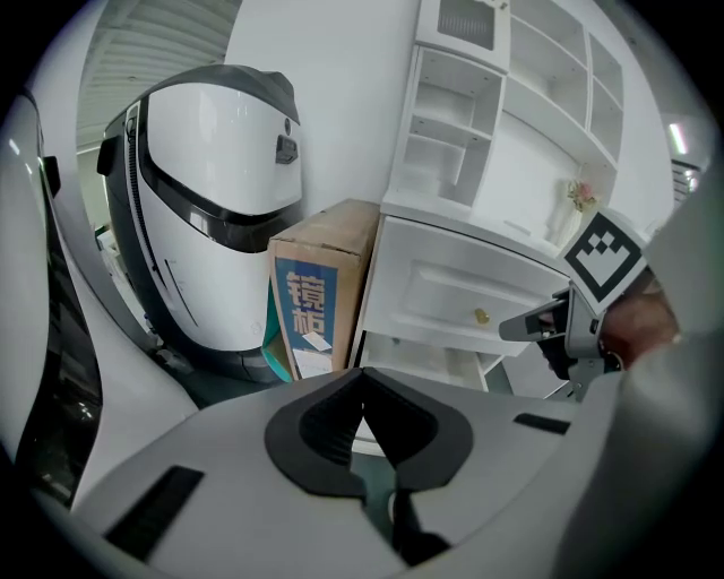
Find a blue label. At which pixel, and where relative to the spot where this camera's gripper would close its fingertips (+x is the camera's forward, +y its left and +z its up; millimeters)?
(302, 308), offset (198, 120, 15)

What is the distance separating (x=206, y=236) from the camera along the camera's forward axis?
0.294m

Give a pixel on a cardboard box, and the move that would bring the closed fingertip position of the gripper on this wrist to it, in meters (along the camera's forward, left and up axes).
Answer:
(324, 243), offset (0.138, 0.065, 0.119)

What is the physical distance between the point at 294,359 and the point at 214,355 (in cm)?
37.2

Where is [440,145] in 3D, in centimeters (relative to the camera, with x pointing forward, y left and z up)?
(55.7, -32.6, 59.6)

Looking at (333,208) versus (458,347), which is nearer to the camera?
(458,347)

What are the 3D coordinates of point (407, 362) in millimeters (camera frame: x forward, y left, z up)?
(424, -120, -199)

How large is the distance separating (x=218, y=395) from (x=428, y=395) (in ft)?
2.941

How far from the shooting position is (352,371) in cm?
9.8

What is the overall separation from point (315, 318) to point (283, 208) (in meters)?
0.376

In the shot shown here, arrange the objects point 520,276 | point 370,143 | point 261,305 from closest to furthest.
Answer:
point 520,276, point 261,305, point 370,143

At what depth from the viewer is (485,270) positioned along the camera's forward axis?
0.223 metres

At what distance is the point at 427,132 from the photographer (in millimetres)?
492

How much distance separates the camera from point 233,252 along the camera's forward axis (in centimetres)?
34.8

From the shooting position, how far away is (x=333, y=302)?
0.292 m

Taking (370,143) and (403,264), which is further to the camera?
(370,143)

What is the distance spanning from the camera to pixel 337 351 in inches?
14.86

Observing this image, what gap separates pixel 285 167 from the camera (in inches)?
18.06

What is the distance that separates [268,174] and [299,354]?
47.4 cm
